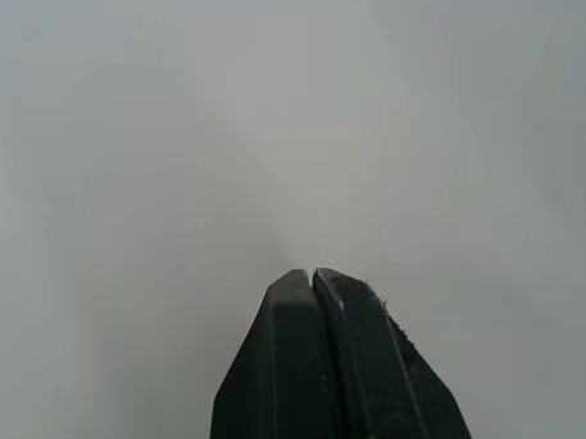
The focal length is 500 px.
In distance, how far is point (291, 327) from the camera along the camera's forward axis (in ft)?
0.228

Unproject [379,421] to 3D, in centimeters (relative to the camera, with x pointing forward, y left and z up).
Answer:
(5.8, -1.0, -2.3)

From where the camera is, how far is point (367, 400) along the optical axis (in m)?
0.060

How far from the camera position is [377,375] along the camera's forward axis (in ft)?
0.205

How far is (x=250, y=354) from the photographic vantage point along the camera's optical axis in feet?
0.223

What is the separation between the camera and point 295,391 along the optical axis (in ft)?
0.199

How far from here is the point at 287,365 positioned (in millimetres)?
64

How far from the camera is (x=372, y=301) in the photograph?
73 mm

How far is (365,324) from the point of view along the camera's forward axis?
2.72 inches

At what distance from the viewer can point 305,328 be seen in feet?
0.228
